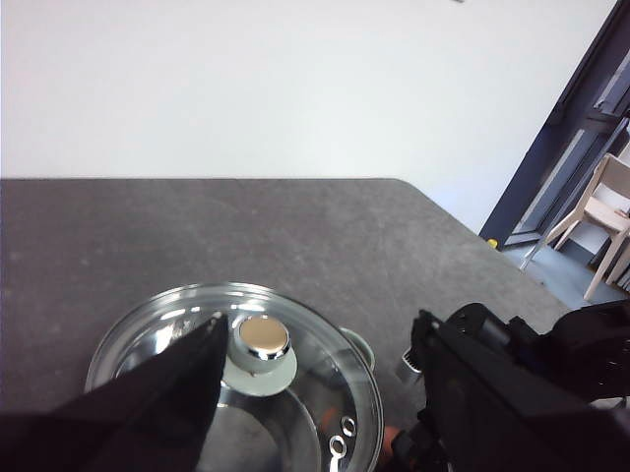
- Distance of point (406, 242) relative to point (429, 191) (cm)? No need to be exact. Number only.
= 45
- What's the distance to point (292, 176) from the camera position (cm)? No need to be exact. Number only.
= 103
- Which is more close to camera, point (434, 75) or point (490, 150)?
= point (434, 75)
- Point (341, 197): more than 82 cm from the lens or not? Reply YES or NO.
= YES
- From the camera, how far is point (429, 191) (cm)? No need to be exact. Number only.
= 135
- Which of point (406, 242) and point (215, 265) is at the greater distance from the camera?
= point (406, 242)
